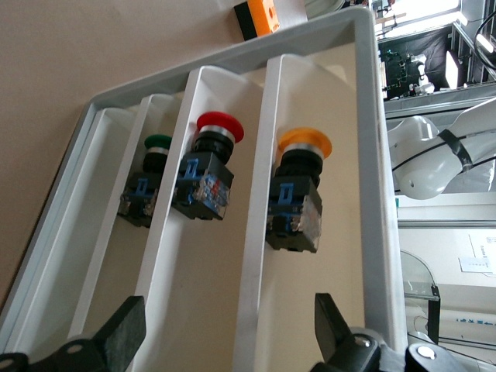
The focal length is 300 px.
Which half of the photo could be discarded by mistake without losing the part of the drawer at pixel [342, 232], right or left?
[A] right
[B] left
Answer: [B]
For a narrow frame that holds only half the photo, right or left, which half should go in so the part of the drawer at pixel [342, 232] is included?
[A] right
[B] left
Answer: [A]
